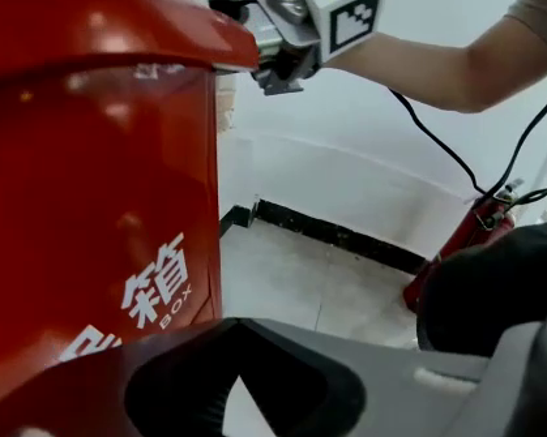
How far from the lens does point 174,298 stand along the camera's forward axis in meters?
0.11

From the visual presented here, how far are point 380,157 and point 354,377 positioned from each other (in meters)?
0.64

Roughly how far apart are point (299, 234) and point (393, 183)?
37.3 centimetres

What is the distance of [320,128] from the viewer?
57.3 cm

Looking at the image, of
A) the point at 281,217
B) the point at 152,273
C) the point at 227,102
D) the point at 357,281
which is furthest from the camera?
the point at 281,217

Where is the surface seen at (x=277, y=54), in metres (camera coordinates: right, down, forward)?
(0.009, -0.144, 0.146)

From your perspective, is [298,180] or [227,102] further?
[298,180]

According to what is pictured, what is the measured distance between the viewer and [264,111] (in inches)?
23.14

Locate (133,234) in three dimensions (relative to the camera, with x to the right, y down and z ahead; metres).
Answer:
(-0.053, 0.006, 0.063)

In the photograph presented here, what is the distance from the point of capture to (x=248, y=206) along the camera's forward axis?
69.6 centimetres

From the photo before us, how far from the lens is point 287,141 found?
0.61m

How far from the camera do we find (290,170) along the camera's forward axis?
66.1cm

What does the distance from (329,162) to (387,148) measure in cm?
17.6

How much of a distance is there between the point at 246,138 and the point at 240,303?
1.676 feet

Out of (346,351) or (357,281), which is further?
(357,281)

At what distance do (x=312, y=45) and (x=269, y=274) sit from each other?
57.0 cm

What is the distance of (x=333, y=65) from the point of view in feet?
0.65

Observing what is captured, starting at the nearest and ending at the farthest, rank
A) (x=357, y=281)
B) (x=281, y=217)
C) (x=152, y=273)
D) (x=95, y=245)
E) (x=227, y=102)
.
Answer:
(x=95, y=245) → (x=152, y=273) → (x=227, y=102) → (x=357, y=281) → (x=281, y=217)

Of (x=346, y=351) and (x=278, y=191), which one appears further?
(x=278, y=191)

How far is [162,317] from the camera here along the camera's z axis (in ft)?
0.33

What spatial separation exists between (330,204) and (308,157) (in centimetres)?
17.7

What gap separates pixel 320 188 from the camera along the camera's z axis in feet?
2.18

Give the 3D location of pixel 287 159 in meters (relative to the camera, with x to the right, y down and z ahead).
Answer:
(0.050, -0.194, 0.644)
